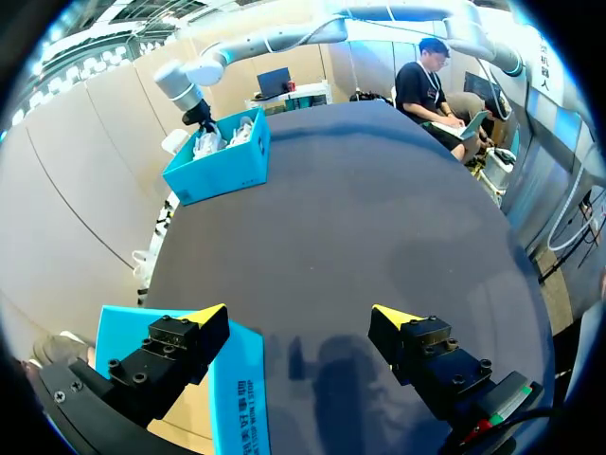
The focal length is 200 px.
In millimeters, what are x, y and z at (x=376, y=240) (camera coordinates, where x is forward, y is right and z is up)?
(376, 149, -16)

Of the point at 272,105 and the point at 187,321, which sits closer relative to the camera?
the point at 187,321

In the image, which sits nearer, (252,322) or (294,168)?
(252,322)

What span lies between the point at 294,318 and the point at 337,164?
433 millimetres

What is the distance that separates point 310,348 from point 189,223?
0.468m

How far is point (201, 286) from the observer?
1.259ft

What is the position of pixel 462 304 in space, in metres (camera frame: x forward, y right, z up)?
(0.254, 0.289, -0.129)

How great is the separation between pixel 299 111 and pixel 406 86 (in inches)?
34.36

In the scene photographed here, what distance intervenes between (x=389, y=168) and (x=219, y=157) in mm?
468

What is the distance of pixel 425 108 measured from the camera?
1.071 metres

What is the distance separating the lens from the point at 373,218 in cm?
41.1

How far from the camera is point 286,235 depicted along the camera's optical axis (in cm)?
42.7

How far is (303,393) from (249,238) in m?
0.334

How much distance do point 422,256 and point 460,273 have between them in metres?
0.091

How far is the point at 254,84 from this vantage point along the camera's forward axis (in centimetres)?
194.5

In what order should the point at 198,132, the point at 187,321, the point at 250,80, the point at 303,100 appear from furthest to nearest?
the point at 250,80, the point at 303,100, the point at 198,132, the point at 187,321

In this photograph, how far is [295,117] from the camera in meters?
0.879

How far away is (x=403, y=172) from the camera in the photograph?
48.6cm

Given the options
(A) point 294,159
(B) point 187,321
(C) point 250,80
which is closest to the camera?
(B) point 187,321

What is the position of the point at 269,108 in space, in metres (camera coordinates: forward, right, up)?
(1.920, -0.354, 1.387)

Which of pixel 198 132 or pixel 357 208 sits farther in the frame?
pixel 198 132

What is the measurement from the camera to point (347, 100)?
190.6 centimetres

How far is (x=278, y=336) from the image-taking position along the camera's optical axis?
0.974ft
